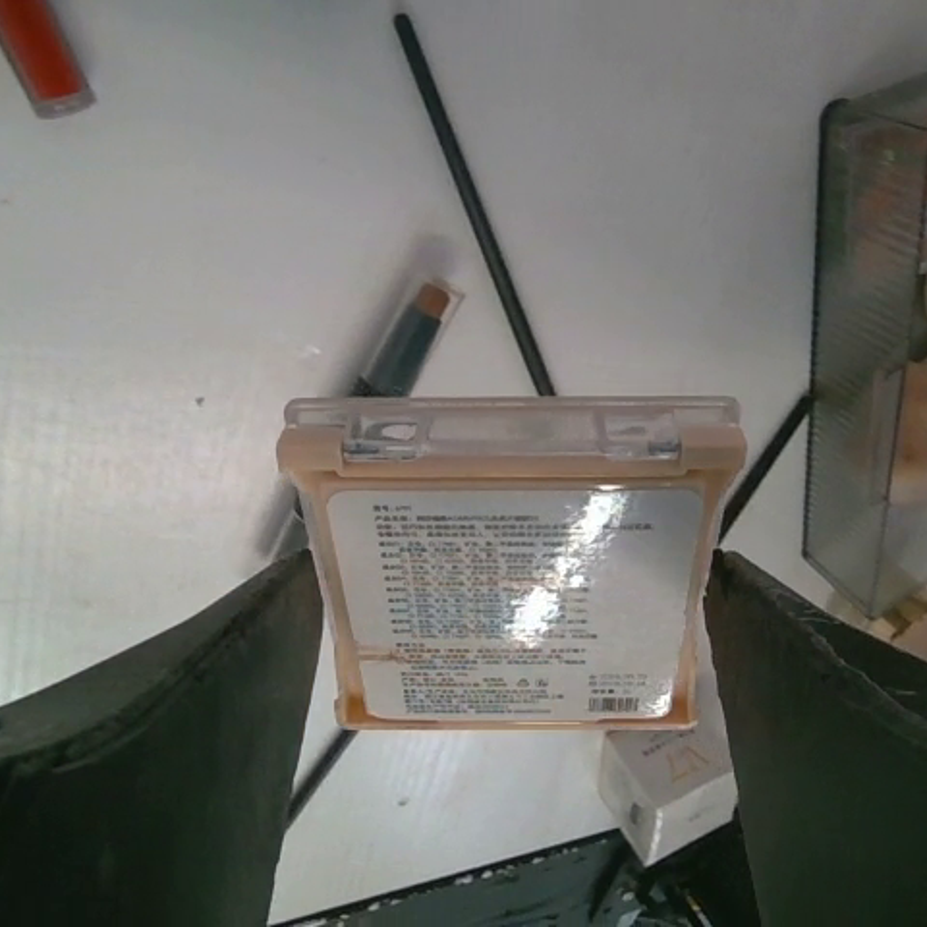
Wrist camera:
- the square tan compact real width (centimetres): 6.4
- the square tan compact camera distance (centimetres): 12.8
